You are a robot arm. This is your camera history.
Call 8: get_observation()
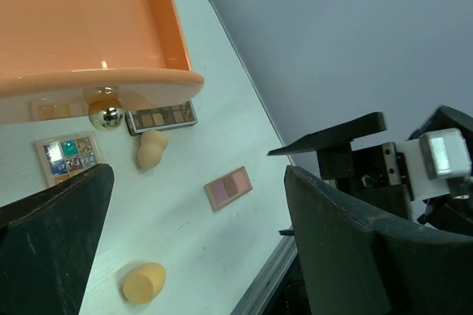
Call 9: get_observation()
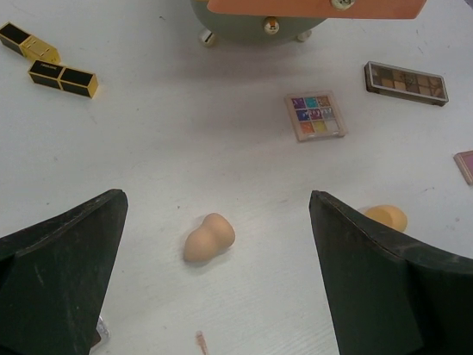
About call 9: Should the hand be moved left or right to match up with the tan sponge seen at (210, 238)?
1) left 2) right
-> 1
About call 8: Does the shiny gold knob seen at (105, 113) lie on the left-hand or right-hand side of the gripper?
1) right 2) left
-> 2
